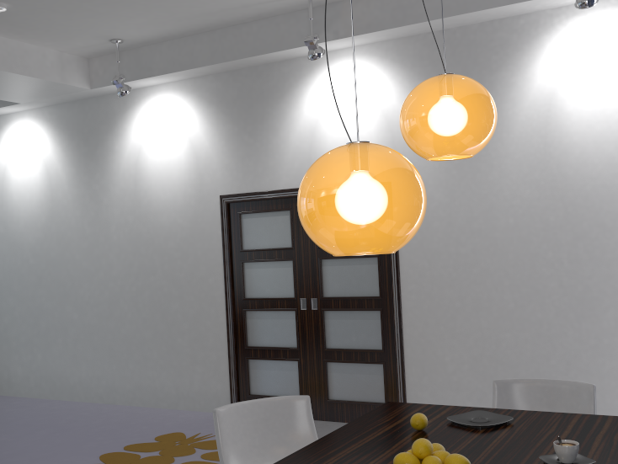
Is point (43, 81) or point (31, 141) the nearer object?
point (43, 81)

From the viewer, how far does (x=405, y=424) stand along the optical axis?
10.3 feet

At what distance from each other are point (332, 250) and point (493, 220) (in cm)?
401

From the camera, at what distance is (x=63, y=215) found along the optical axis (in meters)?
7.99

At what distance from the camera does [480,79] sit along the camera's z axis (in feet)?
19.1

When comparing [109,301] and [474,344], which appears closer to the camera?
[474,344]

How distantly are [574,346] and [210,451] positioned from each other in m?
2.85

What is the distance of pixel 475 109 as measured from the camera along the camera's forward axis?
8.67 ft

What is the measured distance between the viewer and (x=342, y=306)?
21.1ft

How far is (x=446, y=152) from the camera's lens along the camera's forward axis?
8.88 ft

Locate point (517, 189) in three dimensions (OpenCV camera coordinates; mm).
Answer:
(1579, -325, 5698)

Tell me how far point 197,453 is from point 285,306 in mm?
1585

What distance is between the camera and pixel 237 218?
22.8 feet

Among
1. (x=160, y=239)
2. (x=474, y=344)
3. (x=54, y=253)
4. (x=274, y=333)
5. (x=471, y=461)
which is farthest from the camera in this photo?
(x=54, y=253)

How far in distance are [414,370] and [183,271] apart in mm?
2490

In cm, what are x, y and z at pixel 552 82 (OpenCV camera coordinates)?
(180, -111, 557)

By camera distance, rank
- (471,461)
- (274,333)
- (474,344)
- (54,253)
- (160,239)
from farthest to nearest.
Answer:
(54,253), (160,239), (274,333), (474,344), (471,461)

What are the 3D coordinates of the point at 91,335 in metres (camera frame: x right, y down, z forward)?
(-2.30, 1.09, 7.83)

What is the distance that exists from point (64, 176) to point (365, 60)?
11.9 ft

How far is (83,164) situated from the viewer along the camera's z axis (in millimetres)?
7845

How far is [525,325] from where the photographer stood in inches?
224

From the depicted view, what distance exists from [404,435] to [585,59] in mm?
3619

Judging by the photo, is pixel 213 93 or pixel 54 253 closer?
pixel 213 93
